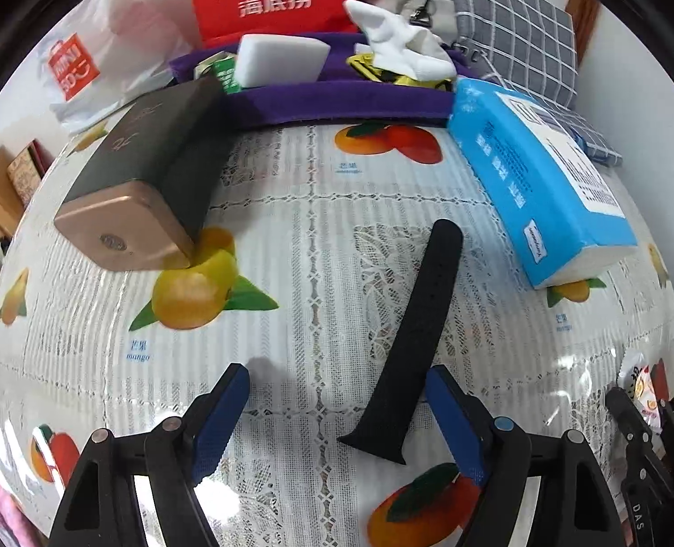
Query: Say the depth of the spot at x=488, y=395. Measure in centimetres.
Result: Approximately 11.1 centimetres.
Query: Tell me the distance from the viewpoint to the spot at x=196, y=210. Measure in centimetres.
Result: I'd say 13.8 centimetres.
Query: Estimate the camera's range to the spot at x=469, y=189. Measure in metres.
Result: The camera is 0.175 metres from the spot at x=469, y=189.
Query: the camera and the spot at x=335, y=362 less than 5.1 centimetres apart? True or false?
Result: False
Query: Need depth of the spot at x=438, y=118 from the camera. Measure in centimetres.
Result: Roughly 20.2 centimetres.
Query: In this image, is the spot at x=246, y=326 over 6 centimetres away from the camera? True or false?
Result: True
